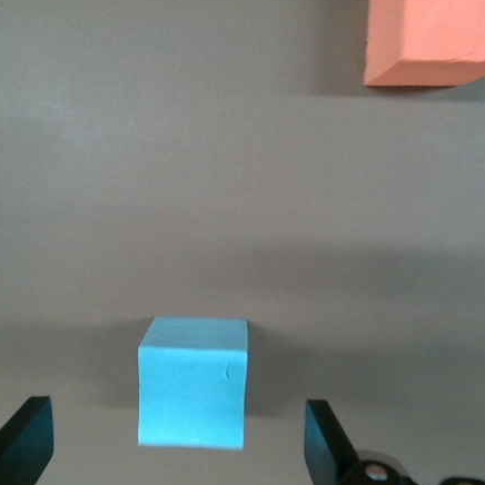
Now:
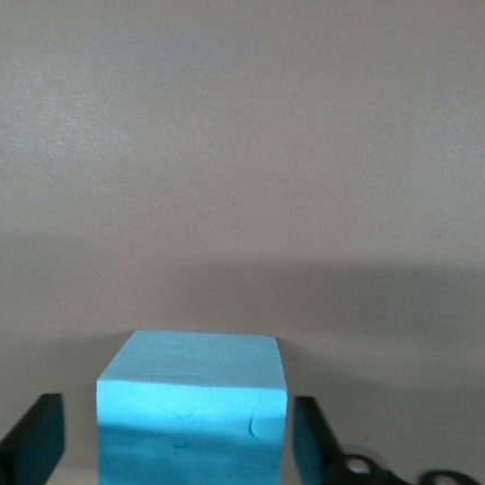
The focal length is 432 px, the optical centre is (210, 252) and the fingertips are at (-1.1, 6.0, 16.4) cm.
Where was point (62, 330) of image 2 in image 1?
[106, 318]
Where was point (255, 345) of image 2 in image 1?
[232, 325]
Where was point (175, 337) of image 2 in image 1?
[181, 321]
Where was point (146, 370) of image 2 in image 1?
[165, 341]
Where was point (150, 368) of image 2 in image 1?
[168, 340]
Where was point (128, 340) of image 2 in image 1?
[152, 323]
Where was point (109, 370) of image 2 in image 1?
[144, 341]
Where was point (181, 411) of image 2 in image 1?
[186, 365]
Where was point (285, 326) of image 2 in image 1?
[255, 311]
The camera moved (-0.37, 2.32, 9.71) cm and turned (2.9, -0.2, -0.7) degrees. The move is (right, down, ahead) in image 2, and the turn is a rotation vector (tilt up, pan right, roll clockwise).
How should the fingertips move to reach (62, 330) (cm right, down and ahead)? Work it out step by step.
In image 1: (106, 318)
Lens distortion: small
Corrected for the turn = (106, 318) rotated by (-2.9, 0.2, 0.7) degrees = (106, 339)
Disparity in x = 106 - 62 = 44 px
Pixels from centre = 106 - 210 = -104 px
Depth = (focal length × move right - pixels from centre × move ahead) / disparity = (432 × (-0.37) - (-104) × 9.71) / 44 = (-159.84 - (-1009.84)) / 44 = 850 / 44 = 19.3 cm
Right of the camera = (x - centre x) × depth / focal length = (62 - 210) × 19.3 / 432 = -6.6 cm
Down from the camera = (y - centre y) × depth / focal length = (330 - 252) × 19.3 / 432 = 3.5 cm
From the fingertips = (right, down, depth) - fingertips = (-6.6, 3.5, 19.3) - (-1.1, 6.0, 16.4) = (-5.5, -2.5, 2.9) cm
Between the fingers? no
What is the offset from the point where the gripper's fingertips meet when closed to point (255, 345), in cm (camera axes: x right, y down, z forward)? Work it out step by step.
In image 1: (232, 325)
Lens distortion: small
Corrected for the turn = (232, 325) rotated by (-2.9, 0.2, 0.7) degrees = (233, 348)
Disparity in x = 233 - 255 = -22 px
Pixels from centre = 233 - 210 = 23 px
Depth = (focal length × move right - pixels from centre × move ahead) / disparity = (432 × (-0.37) - 23 × 9.71) / (-22) = (-159.84 - 223.33) / (-22) = -383.17 / (-22) = 17.4 cm
Right of the camera = (x - centre x) × depth / focal length = (255 - 210) × 17.4 / 432 = 1.8 cm
Down from the camera = (y - centre y) × depth / focal length = (345 - 252) × 17.4 / 432 = 3.7 cm
From the fingertips = (right, down, depth) - fingertips = (1.8, 3.7, 17.4) - (-1.1, 6.0, 16.4) = (2.9, -2.3, 1.0) cm
Between the fingers? no
